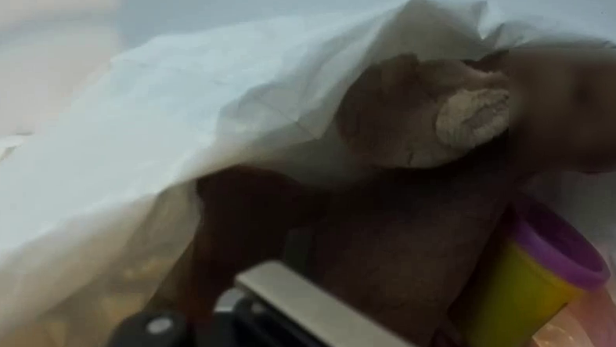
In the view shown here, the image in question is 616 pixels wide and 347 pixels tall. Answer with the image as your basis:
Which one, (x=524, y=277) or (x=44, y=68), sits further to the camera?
(x=44, y=68)

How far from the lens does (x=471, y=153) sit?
17.0 centimetres

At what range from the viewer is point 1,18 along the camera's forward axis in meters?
0.241

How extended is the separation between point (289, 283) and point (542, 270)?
0.098 metres

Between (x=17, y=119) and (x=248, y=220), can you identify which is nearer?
(x=248, y=220)

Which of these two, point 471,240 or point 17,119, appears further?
point 17,119

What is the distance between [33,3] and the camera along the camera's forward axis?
23.8cm

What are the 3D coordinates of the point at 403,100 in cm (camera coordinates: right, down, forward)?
(2.8, -2.1, 16.6)

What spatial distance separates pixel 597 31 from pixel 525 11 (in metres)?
0.031

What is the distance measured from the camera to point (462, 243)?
0.169 metres

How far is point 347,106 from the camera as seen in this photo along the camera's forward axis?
168mm

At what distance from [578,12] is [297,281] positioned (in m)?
0.175

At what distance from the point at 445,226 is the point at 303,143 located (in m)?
0.049

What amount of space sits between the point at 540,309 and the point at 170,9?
0.584 ft

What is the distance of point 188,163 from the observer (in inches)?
5.72

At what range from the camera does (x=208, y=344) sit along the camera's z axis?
10.9cm

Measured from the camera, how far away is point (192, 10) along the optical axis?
0.766 feet

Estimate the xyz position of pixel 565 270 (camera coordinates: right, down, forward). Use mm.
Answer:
(81, 31, 175)

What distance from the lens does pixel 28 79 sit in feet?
0.812

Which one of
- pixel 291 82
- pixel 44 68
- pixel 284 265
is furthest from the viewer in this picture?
pixel 44 68

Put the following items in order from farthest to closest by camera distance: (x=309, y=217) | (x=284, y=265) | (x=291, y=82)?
(x=309, y=217)
(x=291, y=82)
(x=284, y=265)

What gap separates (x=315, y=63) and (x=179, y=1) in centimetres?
9.9

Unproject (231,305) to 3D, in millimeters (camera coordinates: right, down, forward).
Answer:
(-15, 27, 119)
